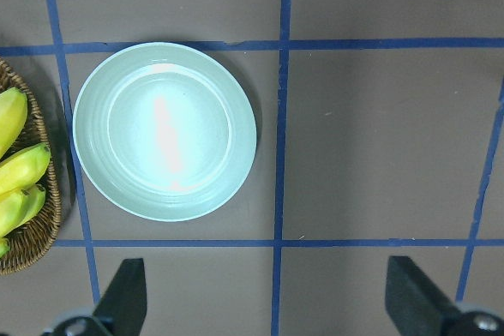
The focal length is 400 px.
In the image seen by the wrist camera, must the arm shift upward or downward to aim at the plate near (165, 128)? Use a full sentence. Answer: Going by the hand-eye camera, the hand must shift toward the plate up.
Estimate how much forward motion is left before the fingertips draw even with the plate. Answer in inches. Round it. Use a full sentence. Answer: Depth-wise, along the approach, the plate lies in front of the fingers by 12 inches.
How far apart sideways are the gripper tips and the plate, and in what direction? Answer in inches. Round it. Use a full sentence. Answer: The left/right gap between the gripper fingers and the plate measures 4 inches to the left.
